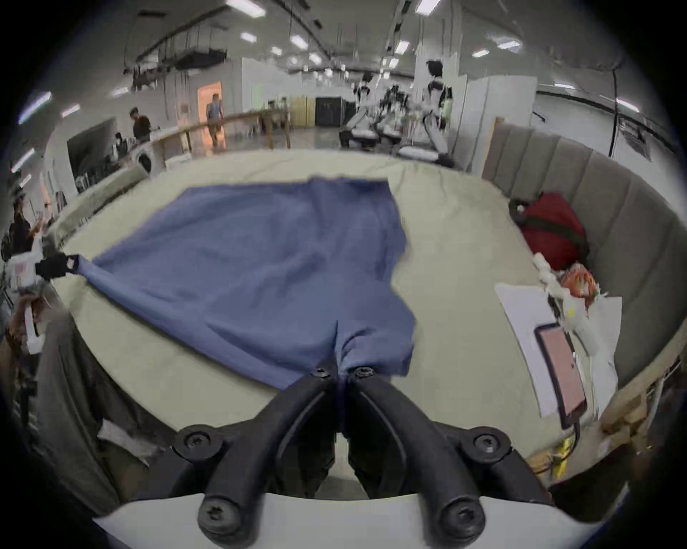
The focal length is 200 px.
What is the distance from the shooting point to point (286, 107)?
5033 mm

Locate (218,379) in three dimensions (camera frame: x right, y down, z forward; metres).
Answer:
(-0.121, 0.101, 0.156)

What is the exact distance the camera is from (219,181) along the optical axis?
1.784 feet

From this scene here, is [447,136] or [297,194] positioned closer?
[297,194]

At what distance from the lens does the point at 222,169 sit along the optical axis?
665mm

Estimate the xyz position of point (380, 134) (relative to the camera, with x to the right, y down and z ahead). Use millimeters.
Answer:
(801, -3069, 3713)

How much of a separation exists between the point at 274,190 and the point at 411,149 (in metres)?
2.233

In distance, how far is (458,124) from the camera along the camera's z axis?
8.824 ft

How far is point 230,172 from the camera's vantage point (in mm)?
616

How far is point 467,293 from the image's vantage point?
0.254 meters

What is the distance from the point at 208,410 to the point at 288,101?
837.1cm

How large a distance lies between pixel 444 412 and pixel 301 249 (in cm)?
26.7

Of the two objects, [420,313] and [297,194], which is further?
[297,194]

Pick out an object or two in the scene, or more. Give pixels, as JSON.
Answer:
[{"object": "red bag", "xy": [550, 231]}]

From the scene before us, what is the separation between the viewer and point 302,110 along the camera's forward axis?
222.52 inches

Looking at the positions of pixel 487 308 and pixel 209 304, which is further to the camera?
pixel 487 308

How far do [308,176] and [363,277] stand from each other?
1.464 ft

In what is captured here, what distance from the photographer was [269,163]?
0.683 m
